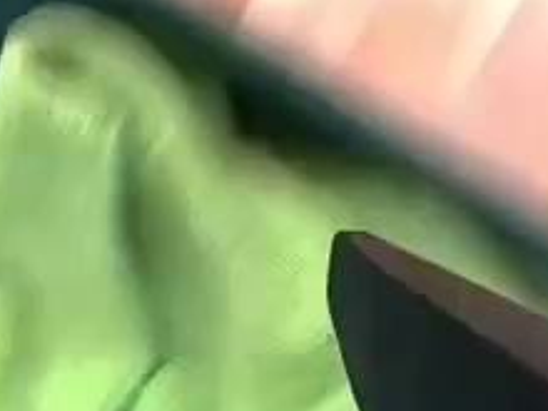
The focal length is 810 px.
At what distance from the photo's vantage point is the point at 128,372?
206 millimetres

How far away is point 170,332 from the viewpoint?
209mm

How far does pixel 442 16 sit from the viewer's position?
319 mm

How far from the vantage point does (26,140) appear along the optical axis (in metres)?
0.194

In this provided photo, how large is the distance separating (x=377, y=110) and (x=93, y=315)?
156 mm

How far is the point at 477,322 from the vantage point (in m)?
0.086

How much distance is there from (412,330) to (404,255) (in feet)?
0.042

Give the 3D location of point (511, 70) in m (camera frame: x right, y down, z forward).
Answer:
(0.084, -0.050, 0.321)

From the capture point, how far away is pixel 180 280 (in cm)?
20.7

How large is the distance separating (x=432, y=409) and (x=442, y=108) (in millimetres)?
242

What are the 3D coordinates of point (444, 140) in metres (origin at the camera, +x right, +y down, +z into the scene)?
(0.061, -0.025, 0.322)

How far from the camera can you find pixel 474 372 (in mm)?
84

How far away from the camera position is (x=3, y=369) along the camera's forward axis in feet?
0.680

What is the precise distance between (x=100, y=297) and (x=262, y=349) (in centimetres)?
4.2

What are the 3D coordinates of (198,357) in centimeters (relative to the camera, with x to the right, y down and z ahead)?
(-2.0, 3.8, 20.9)

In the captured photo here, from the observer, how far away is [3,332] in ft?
0.675
